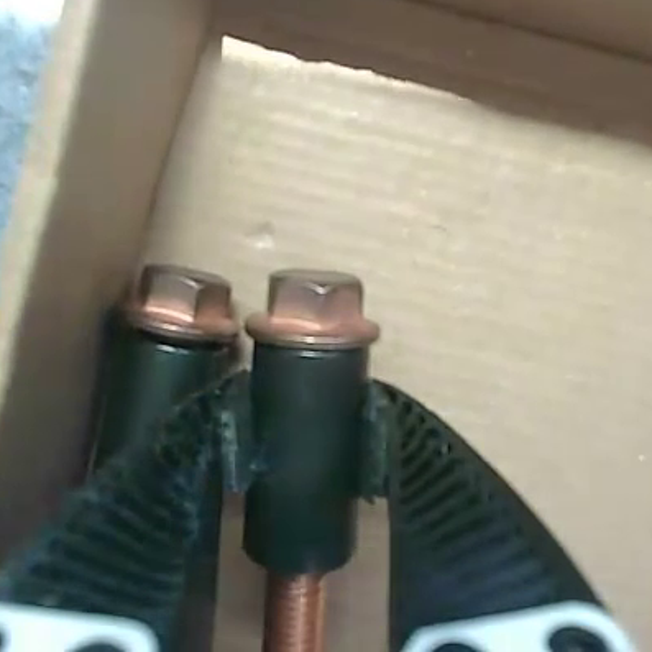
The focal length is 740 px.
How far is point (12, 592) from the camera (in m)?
0.078
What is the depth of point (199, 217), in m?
0.139
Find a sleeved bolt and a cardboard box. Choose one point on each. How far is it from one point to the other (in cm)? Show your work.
Sleeved bolt: pixel (298, 511), depth: about 11.3 cm
Cardboard box: pixel (81, 178), depth: about 9.5 cm
Difference across the image: about 5.6 cm
Depth difference = 11.3 - 9.5 = 1.8 cm
Straight-line distance = sqrt(difference across the image^2 + depth difference^2) = sqrt(5.6^2 + 1.8^2) = 5.9 cm
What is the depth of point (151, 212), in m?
0.134
